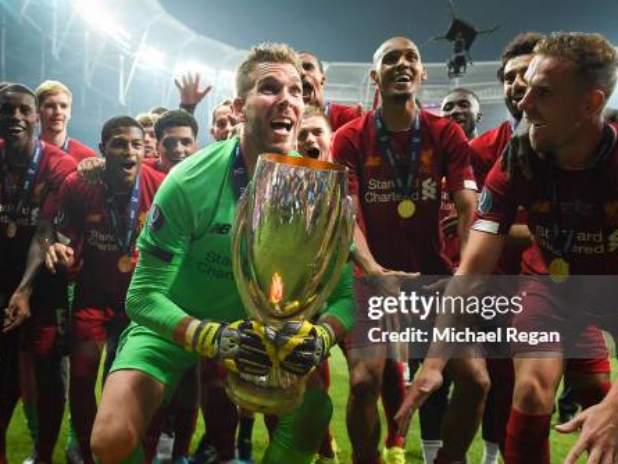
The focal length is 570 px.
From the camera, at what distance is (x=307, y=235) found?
133 centimetres

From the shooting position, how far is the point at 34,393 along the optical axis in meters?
3.04

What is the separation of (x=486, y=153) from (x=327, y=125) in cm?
98

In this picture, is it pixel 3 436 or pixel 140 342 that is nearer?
pixel 140 342

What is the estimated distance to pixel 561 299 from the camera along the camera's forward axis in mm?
2230

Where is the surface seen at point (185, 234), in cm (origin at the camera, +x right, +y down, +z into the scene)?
(-43, 1, 195)

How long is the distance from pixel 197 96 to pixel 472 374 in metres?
2.69

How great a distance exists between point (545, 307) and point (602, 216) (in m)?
0.39

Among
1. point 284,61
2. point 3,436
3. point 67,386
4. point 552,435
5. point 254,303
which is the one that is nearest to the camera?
point 254,303

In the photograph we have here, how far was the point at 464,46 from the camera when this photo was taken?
14.3 m

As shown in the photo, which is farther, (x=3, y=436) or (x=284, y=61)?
(x=3, y=436)

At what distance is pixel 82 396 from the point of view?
2.70m

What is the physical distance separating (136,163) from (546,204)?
204 cm

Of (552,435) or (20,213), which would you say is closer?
(20,213)

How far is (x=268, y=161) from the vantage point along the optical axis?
1271mm

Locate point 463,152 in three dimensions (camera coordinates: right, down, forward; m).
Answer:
(0.76, -0.40, 2.87)

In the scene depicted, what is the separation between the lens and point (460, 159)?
2862mm

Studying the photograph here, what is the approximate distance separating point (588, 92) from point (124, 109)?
17743 mm

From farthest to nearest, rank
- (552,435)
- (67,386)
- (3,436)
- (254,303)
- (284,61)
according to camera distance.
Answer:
(552,435), (67,386), (3,436), (284,61), (254,303)

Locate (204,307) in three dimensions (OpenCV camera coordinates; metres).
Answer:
(-0.38, 0.28, 2.08)

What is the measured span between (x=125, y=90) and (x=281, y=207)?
18160 mm

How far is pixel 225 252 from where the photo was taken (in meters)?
2.00

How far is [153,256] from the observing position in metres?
1.84
